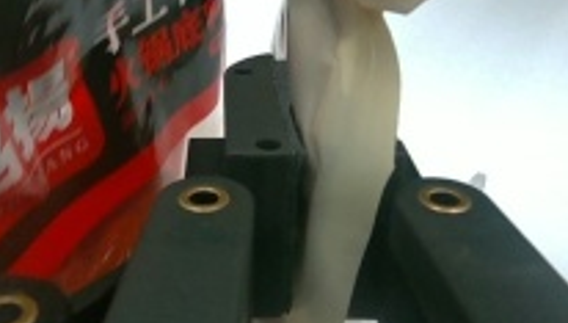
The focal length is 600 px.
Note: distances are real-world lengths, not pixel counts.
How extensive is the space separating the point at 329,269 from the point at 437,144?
217 mm

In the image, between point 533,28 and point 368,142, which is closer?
point 368,142

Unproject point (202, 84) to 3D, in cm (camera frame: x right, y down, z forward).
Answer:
(-2.1, -2.0, 15.6)

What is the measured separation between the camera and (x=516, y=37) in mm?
370

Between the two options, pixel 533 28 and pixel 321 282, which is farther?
pixel 533 28

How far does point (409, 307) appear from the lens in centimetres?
7.8

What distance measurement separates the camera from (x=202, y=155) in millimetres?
101

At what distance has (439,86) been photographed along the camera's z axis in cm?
32.6

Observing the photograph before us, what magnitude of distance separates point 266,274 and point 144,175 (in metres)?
0.065

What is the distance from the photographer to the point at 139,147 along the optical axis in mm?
139

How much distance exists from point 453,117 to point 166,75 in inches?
7.90

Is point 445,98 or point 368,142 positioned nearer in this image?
point 368,142

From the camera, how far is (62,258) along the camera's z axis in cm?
12.8

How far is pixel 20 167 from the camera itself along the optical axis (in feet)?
0.358

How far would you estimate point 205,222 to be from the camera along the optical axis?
0.073 meters

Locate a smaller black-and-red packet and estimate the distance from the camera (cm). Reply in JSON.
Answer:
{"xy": [23, 125], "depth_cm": 10.6}

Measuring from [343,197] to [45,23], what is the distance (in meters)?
0.059

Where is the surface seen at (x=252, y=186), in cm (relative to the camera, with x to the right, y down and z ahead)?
(-0.5, 0.3, 8.6)
